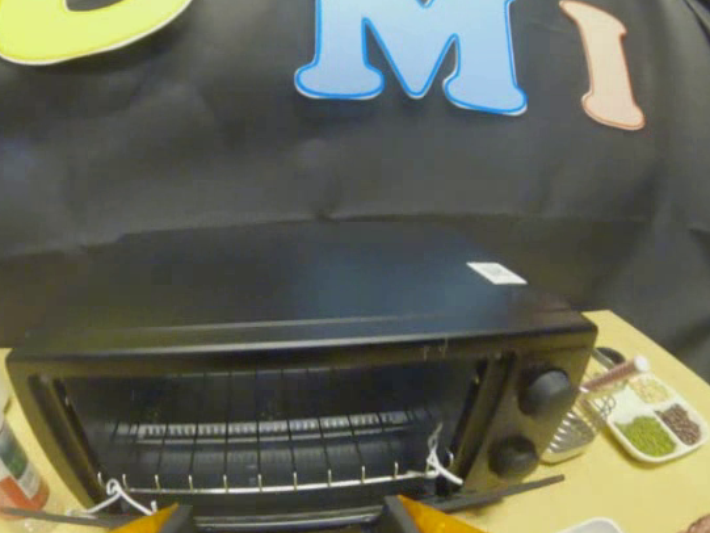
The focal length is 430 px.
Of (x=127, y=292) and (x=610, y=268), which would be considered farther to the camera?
(x=610, y=268)

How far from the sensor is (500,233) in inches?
23.98

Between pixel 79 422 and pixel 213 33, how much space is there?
48.6cm

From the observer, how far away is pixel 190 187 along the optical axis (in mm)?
474

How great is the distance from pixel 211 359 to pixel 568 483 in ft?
1.17

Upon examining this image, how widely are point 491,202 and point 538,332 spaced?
0.41 meters

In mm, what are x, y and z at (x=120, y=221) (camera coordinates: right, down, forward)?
(-286, -73, 461)

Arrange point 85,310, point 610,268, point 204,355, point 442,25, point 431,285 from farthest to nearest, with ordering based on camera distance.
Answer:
1. point 610,268
2. point 442,25
3. point 431,285
4. point 85,310
5. point 204,355

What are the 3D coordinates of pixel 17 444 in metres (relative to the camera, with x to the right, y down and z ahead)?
(-0.241, 0.140, 0.204)

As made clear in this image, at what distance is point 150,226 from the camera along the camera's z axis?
474 mm

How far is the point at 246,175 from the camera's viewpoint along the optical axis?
48.8 centimetres

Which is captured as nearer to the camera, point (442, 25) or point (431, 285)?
point (431, 285)

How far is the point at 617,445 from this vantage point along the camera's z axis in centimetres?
36.1

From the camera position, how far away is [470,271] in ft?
1.00

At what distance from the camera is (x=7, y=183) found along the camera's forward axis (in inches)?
15.47

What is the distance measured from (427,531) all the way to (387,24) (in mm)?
582

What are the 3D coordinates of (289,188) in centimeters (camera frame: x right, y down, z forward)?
(-7.8, -11.1, 50.8)

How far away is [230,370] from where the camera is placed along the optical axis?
0.19 m

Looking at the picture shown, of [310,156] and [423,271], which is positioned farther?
[310,156]

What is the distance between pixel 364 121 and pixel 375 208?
129mm

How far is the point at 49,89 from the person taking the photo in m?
0.37

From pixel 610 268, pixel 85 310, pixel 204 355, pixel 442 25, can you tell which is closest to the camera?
pixel 204 355

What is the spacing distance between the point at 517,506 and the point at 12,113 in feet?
2.42
